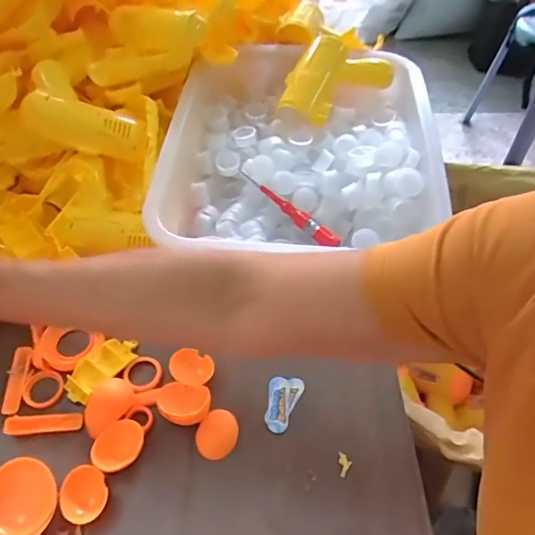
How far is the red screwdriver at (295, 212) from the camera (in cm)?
55.8
